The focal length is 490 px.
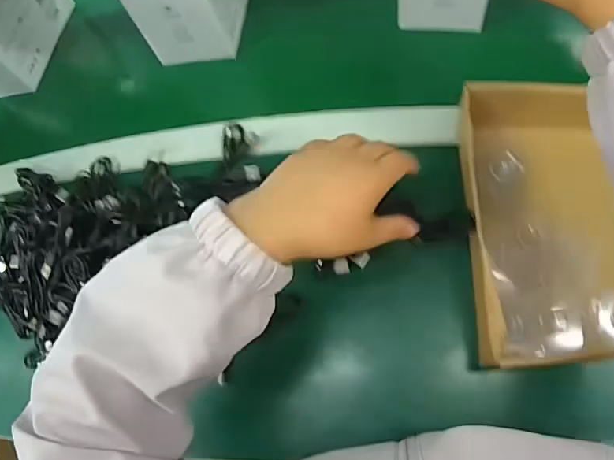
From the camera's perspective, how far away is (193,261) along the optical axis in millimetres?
252

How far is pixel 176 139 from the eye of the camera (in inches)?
19.80

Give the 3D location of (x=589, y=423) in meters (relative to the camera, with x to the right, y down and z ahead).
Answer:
(0.298, 0.201, 0.419)

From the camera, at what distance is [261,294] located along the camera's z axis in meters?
0.268

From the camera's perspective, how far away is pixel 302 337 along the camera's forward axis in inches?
16.78

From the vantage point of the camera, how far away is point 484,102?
387 millimetres

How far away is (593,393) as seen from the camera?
1.373 ft

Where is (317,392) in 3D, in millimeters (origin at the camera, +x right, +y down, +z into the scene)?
(8, 145, 419)

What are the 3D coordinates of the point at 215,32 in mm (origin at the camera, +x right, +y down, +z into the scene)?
(-103, -215, 490)

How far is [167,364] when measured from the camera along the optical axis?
241 mm

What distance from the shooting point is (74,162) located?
518 mm

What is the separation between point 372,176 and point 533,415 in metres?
0.300

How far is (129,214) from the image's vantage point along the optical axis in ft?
1.360
